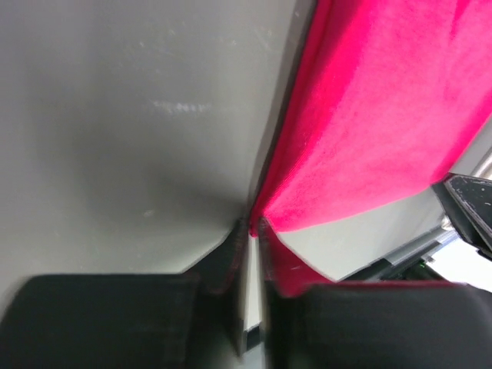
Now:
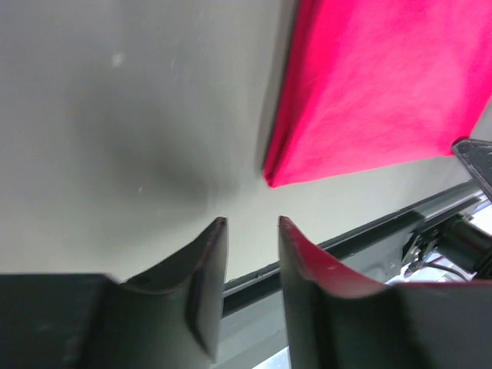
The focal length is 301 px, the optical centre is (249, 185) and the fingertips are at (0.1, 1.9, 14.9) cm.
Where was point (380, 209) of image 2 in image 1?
[358, 259]
